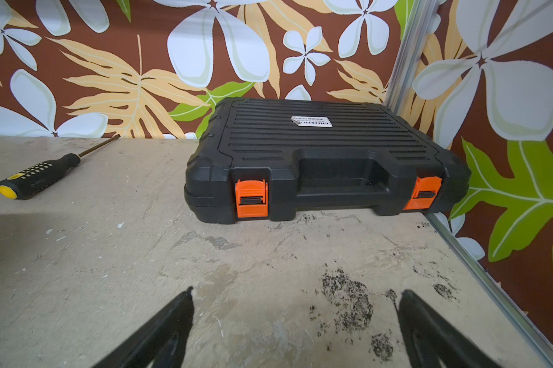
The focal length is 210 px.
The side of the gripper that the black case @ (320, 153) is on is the right.
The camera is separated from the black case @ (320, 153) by 270 mm.
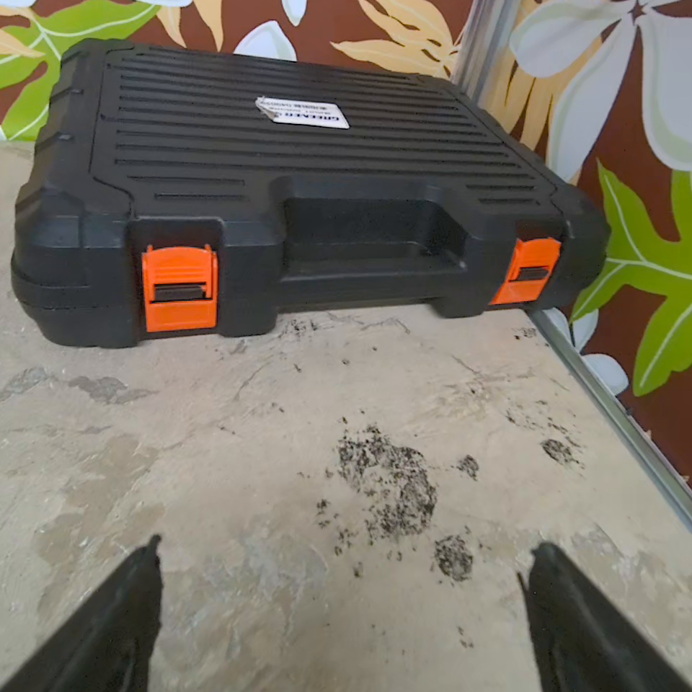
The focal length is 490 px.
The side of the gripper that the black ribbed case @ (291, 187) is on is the left.
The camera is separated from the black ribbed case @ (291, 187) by 284 mm.
